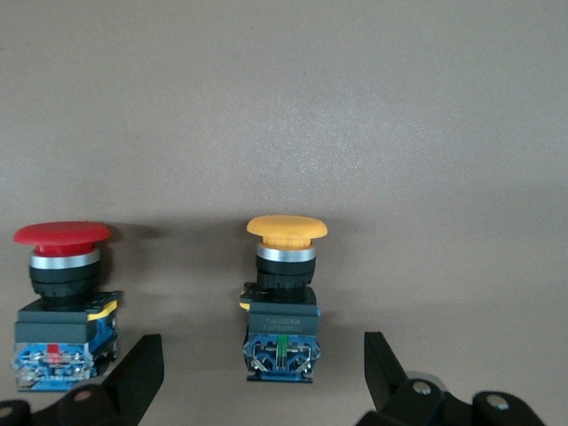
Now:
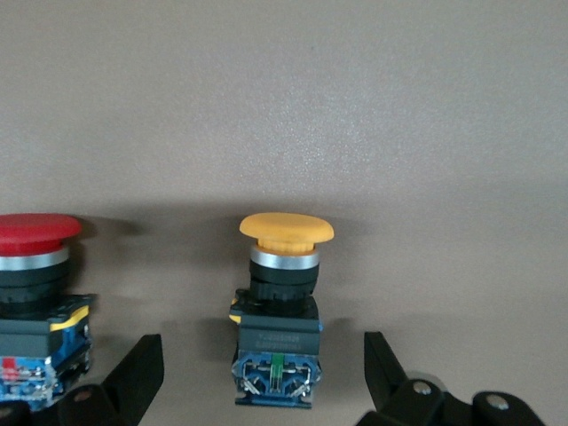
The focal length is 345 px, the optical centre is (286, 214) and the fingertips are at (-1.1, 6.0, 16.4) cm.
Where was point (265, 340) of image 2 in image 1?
[271, 323]
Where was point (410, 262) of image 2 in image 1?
[397, 256]
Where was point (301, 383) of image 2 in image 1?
[303, 361]
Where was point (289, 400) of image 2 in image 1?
[293, 376]
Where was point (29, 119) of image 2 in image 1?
[63, 140]
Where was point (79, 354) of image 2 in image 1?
[108, 343]
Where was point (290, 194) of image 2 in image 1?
[289, 199]
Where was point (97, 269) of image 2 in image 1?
[123, 269]
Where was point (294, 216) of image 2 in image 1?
[293, 217]
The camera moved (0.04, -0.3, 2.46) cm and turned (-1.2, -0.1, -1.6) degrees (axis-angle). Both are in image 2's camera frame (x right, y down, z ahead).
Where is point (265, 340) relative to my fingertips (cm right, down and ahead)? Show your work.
Same point in image 1: (271, 323)
Lens distortion: small
Corrected for the turn = (271, 323) rotated by (1.2, 0.1, 1.6) degrees = (269, 315)
Shift in y = 315 - 340 = -25 px
Pixels from centre = 315 - 214 = 101 px
Depth = (focal length × move down - pixels from centre × move ahead) / shift = (345 × (-0.3) - 101 × 2.46) / (-25) = (-103.5 - 248.46) / (-25) = -351.96 / (-25) = 14.1 cm
Right of the camera = (x - centre x) × depth / focal length = (265 - 286) × 14.1 / 345 = -0.9 cm
Down from the camera = (y - centre y) × depth / focal length = (340 - 214) × 14.1 / 345 = 5.1 cm
Offset = (right, down, depth) - fingertips = (-0.9, 5.1, 14.1) - (-1.1, 6.0, 16.4) = (0.2, -0.9, -2.3) cm
Would closing now pinch that exact spot? maybe
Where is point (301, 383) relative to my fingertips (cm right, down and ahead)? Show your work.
Same point in image 1: (303, 361)
Lens distortion: small
Corrected for the turn = (303, 361) rotated by (1.2, 0.1, 1.6) degrees = (299, 353)
Shift in y = 353 - 383 = -30 px
Pixels from centre = 353 - 214 = 139 px
Depth = (focal length × move down - pixels from centre × move ahead) / shift = (345 × (-0.3) - 139 × 2.46) / (-30) = (-103.5 - 341.94) / (-30) = -445.44 / (-30) = 14.8 cm
Right of the camera = (x - centre x) × depth / focal length = (301 - 286) × 14.8 / 345 = 0.6 cm
Down from the camera = (y - centre y) × depth / focal length = (383 - 214) × 14.8 / 345 = 7.2 cm
Offset = (right, down, depth) - fingertips = (0.6, 7.2, 14.8) - (-1.1, 6.0, 16.4) = (1.7, 1.2, -1.6) cm
Would closing now pinch that exact spot? maybe
